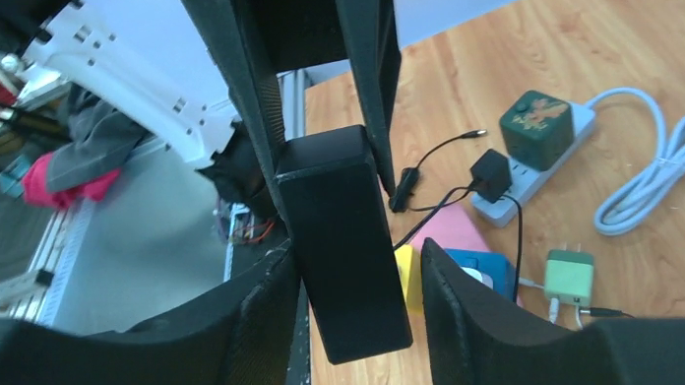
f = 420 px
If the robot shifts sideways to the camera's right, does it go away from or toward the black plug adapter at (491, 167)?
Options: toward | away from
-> toward
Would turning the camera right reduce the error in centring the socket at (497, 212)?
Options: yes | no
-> yes
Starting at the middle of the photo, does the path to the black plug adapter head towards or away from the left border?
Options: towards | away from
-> away from
